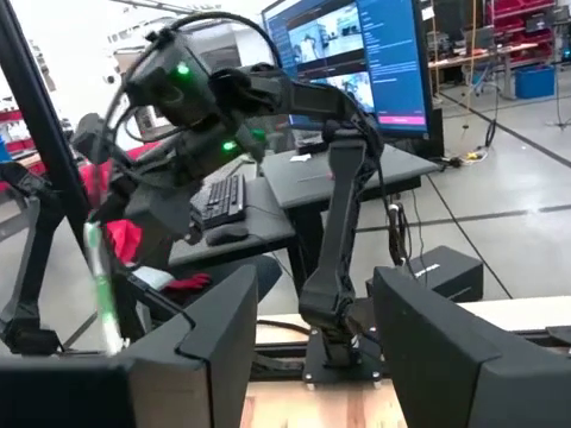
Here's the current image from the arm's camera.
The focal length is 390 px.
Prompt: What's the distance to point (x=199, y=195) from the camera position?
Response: Its depth is about 149 centimetres.

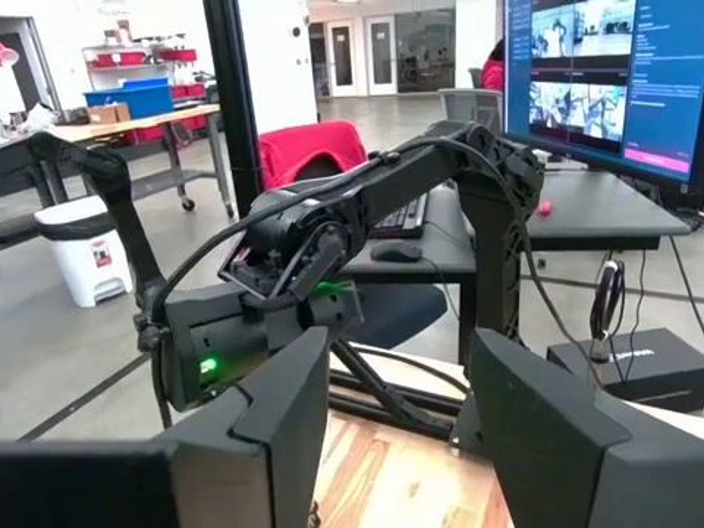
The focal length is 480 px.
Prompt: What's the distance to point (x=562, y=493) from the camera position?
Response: Its depth is about 7 centimetres.

